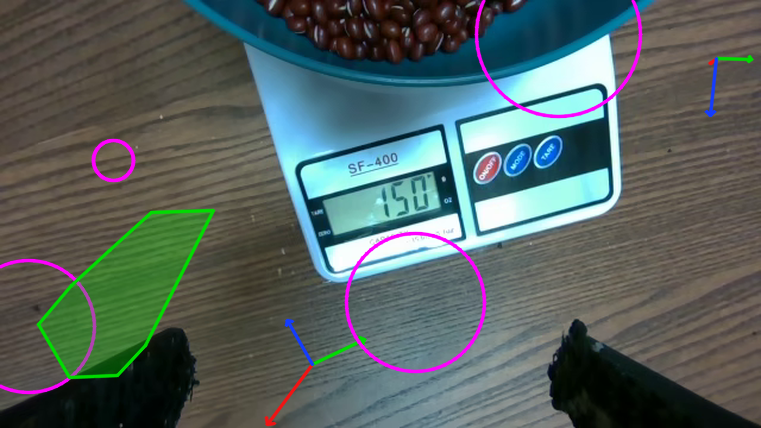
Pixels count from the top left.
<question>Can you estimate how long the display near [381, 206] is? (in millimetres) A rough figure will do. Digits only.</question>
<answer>52</answer>
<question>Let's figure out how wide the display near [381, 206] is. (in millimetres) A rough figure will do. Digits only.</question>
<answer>17</answer>
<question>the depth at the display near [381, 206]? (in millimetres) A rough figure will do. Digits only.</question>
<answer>180</answer>
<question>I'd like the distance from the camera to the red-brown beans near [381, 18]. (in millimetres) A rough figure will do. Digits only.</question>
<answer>129</answer>
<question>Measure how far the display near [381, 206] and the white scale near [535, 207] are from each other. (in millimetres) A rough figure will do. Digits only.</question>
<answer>74</answer>
